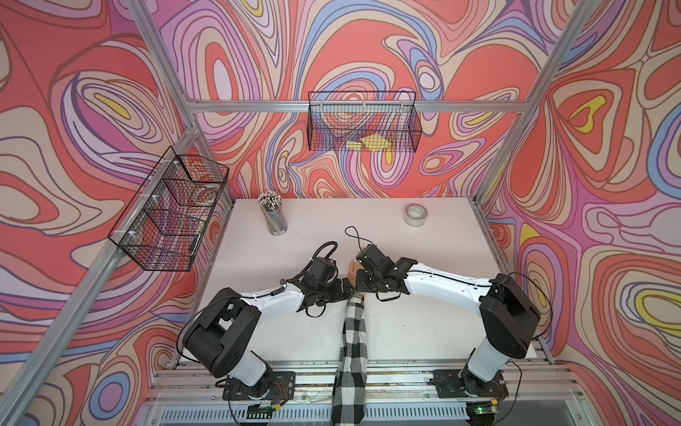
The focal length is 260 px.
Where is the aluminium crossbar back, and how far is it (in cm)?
(192, 106), 89.5 cm
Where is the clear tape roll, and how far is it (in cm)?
(415, 214), 116.2 cm
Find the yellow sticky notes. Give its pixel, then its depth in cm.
(376, 142), 93.1 cm
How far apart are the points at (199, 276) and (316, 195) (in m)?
0.60
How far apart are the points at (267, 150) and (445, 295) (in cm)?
87.1
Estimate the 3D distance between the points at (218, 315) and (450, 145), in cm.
101.8
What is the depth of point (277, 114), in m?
0.96
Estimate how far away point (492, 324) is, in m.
0.46
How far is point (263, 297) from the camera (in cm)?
53.2
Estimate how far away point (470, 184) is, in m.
1.22
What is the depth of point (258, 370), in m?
0.62
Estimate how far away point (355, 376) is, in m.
0.73
